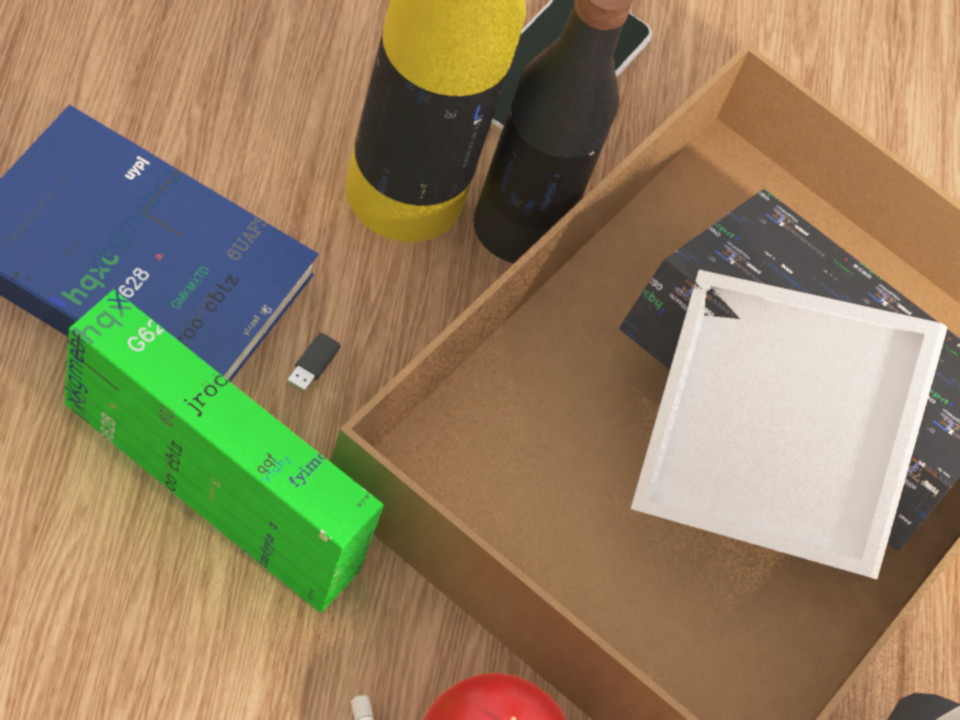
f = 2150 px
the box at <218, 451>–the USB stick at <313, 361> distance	0.14 m
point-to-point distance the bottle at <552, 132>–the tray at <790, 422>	0.21 m
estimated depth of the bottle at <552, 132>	1.23 m
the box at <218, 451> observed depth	1.15 m
